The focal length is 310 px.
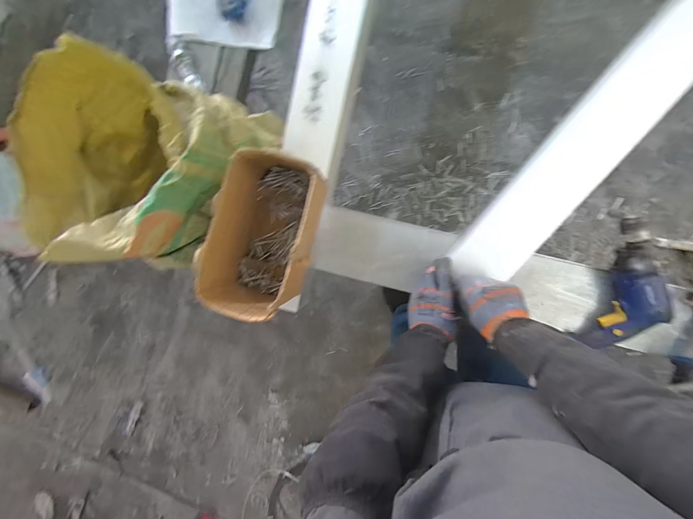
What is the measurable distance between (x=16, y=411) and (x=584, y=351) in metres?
2.235

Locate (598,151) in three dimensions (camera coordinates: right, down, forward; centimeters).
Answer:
(44.2, -18.8, 54.1)

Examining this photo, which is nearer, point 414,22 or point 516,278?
point 516,278

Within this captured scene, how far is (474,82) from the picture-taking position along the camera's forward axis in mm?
1223

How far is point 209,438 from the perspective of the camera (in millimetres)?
1484

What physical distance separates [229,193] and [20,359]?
187.6 centimetres

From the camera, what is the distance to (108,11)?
1.352 m

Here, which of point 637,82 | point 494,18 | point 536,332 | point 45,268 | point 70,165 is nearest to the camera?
point 536,332

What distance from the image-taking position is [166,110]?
518 millimetres

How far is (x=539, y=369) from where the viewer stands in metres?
0.412

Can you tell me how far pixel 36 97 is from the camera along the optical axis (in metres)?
0.526

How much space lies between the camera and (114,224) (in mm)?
550

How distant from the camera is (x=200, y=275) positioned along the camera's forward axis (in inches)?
18.98

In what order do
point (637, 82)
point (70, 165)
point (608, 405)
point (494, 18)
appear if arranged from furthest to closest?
point (494, 18), point (70, 165), point (637, 82), point (608, 405)

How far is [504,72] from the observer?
1202 mm

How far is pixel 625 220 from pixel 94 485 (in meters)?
2.371

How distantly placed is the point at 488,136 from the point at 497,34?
378mm

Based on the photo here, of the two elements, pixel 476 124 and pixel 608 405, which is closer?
pixel 608 405

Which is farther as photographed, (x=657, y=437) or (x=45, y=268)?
(x=45, y=268)

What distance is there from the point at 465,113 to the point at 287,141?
37.36 inches

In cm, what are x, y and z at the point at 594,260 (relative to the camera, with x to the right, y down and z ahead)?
(95.7, 0.4, 119.4)

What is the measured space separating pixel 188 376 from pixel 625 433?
160.0 centimetres

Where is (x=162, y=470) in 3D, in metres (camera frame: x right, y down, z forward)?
(-0.892, 1.021, 1.497)
